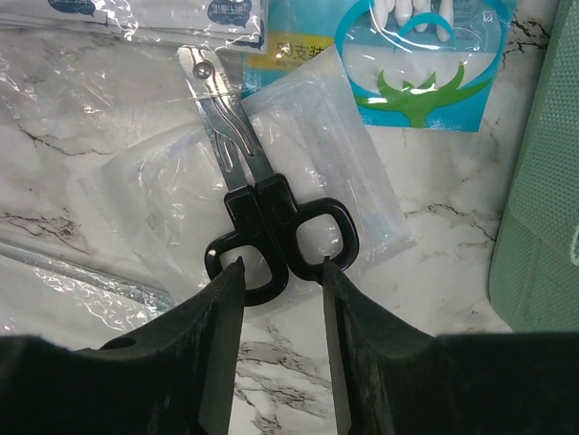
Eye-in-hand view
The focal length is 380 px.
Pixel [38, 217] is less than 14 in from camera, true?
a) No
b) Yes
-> b
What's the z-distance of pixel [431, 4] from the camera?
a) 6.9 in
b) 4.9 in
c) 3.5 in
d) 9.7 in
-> b
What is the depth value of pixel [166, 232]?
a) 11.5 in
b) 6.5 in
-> b
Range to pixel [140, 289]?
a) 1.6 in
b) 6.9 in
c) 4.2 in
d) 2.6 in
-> b
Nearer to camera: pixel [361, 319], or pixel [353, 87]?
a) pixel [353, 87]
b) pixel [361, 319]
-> b
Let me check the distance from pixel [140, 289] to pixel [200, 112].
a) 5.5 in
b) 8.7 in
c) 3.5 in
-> c
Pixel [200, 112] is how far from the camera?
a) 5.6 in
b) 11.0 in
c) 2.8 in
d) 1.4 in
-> a
